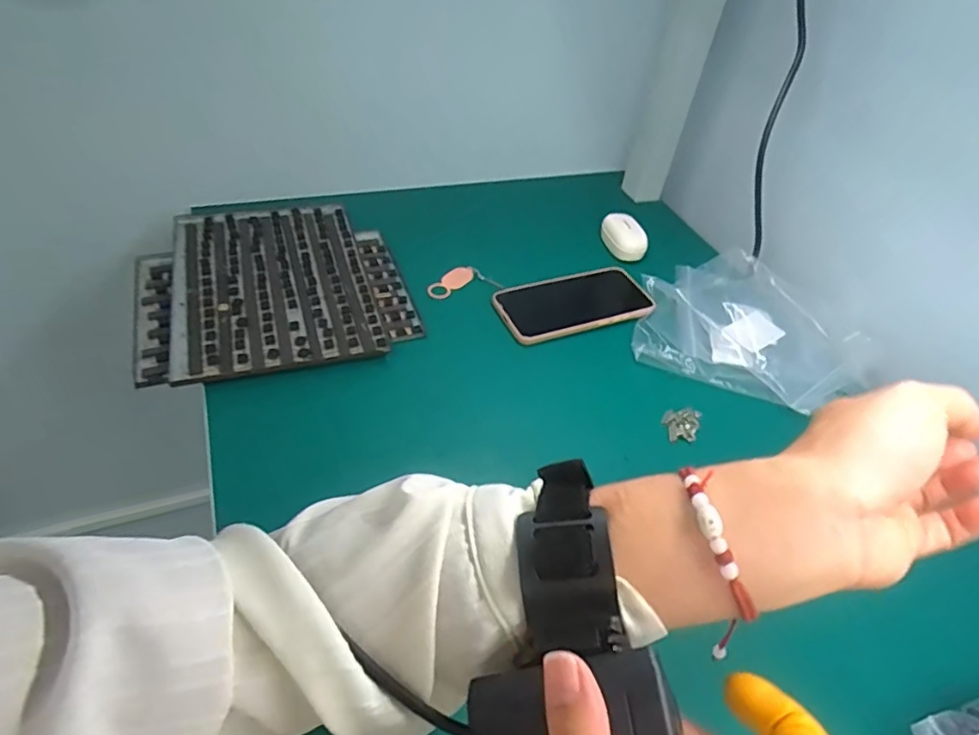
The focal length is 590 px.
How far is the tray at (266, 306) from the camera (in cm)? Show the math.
Opposite edges: (169, 341), (391, 341)
True span across the line of sight ≈ 21.8 cm
Span in the image = 391 - 169 = 222 px
Depth = focal length · true span / span in the image = 590 · 21.8 / 222 = 57.9 cm
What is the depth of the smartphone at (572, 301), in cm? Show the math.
Opposite edges: (502, 321), (640, 287)
True span across the line of sight ≈ 14.9 cm
Span in the image = √((640 - 502)² + (321 - 287)²) = 142 px
Depth = focal length · true span / span in the image = 590 · 14.9 / 142 = 61.9 cm
